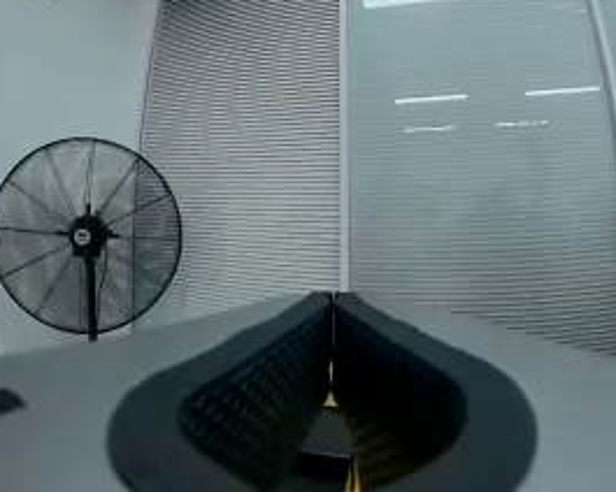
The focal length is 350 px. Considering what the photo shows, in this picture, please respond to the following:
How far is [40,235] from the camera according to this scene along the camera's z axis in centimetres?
122.7

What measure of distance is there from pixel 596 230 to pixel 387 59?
104.5cm

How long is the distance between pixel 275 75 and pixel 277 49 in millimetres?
123

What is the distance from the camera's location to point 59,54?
133.5 cm

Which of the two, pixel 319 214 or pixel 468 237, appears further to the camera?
pixel 319 214

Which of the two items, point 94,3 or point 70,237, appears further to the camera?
point 94,3

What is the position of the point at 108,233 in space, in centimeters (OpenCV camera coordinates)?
(-81.0, -1.5, 136.9)

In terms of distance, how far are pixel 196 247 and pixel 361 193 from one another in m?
0.793

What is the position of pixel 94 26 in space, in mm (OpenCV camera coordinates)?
(-1174, -1063, 1454)

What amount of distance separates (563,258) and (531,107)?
57.3 centimetres

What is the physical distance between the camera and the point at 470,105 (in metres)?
1.142

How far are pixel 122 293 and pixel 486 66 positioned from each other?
1.721m

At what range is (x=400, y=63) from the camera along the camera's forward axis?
3.940 feet

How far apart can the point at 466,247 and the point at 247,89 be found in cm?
112.7

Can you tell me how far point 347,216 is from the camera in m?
1.350

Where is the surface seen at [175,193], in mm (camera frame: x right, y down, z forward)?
(-630, -224, 1622)

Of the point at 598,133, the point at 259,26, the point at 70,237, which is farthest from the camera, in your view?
the point at 259,26

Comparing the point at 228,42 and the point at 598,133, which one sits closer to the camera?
the point at 598,133

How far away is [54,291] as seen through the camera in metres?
1.284

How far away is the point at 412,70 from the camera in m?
1.191

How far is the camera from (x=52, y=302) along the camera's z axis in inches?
50.42

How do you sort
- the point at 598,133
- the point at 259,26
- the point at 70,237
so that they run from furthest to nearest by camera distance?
the point at 259,26 > the point at 70,237 > the point at 598,133

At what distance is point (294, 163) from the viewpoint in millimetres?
1407
